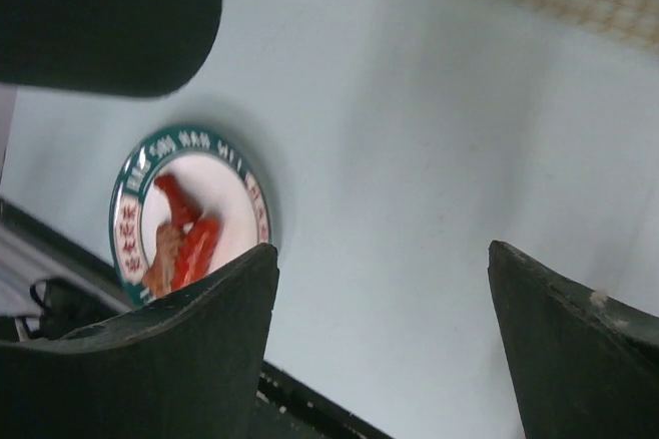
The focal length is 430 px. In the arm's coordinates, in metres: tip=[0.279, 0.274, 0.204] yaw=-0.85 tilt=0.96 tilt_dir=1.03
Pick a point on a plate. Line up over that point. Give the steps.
Plate: at (187, 152)
Spot straight below the gripper: (482, 226)
Gap right in the picture ≈ -0.272 m
Gap up in the picture ≈ 0.063 m
Picture right, in the arm's axes = (cos(yaw), sin(yaw)) = (cos(-0.85), sin(-0.85)) = (0.660, -0.751)
Picture up, in the arm's axes = (-sin(yaw), cos(yaw)) = (0.751, 0.660)
Move = gap right × picture right + gap up × picture up = -0.272 × (0.660, -0.751) + 0.063 × (0.751, 0.660) = (-0.132, 0.246) m
Goal = tip + move = (0.279, 0.274) + (-0.132, 0.246) = (0.147, 0.520) m
Distance to move = √((-0.132)² + 0.246²) = 0.279 m
Lined up to begin with (within 0.02 m)? 0.279 ≥ 0.02, so no
